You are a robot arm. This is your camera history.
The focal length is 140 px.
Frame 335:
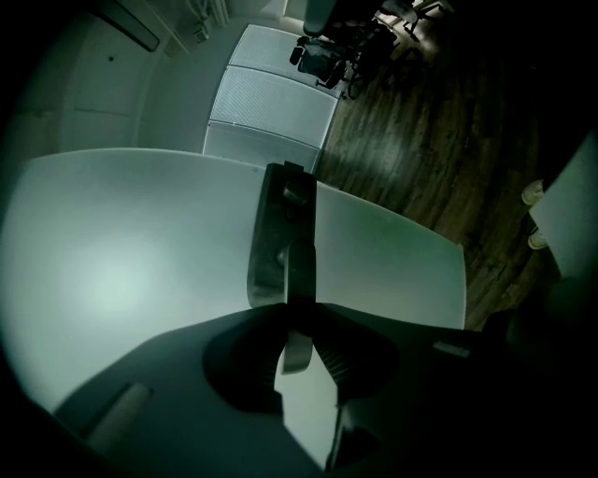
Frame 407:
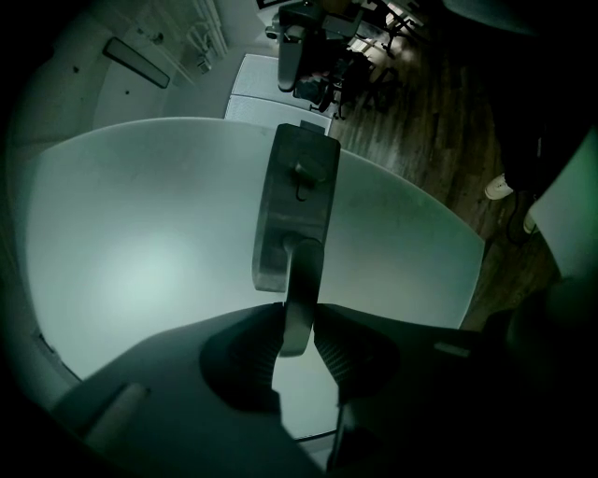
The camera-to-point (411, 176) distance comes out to 92 cm.
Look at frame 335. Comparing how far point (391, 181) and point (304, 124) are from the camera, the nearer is point (391, 181).
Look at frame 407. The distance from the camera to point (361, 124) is 161 cm.
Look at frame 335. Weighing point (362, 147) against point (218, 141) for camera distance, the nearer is point (362, 147).
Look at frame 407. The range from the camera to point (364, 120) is 152 cm.
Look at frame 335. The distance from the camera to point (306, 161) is 274 cm.
